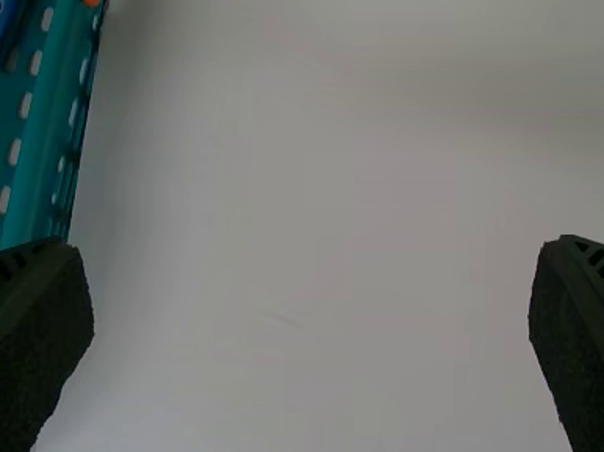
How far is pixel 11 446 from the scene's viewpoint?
0.093 meters

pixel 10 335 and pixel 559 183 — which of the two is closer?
pixel 10 335

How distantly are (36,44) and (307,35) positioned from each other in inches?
9.43

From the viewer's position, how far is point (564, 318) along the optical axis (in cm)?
9.6

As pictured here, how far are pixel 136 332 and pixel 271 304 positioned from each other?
73mm

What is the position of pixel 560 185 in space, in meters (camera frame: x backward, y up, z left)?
(-0.359, 0.025, -0.158)

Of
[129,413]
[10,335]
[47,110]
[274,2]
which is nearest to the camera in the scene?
[10,335]

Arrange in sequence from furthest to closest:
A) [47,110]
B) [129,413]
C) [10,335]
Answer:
1. [129,413]
2. [47,110]
3. [10,335]

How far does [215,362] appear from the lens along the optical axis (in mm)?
338

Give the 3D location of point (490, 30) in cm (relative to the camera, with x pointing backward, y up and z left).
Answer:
(-36.8, 12.2, -11.8)

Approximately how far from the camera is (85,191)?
0.345 meters

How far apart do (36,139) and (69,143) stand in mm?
54

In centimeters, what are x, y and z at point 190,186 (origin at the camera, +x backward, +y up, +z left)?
(-34.8, 2.2, 6.2)

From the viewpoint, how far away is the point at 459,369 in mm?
344

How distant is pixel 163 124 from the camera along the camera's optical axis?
35.1 centimetres

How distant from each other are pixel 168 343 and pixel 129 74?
15.3cm

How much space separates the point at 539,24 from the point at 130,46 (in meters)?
0.250

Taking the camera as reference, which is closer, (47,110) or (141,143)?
(47,110)

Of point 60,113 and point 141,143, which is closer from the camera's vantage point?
point 60,113

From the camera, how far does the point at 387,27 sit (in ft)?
1.197

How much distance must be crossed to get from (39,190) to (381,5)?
0.725ft

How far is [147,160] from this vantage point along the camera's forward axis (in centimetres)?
34.8

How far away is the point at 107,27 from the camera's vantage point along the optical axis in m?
0.356
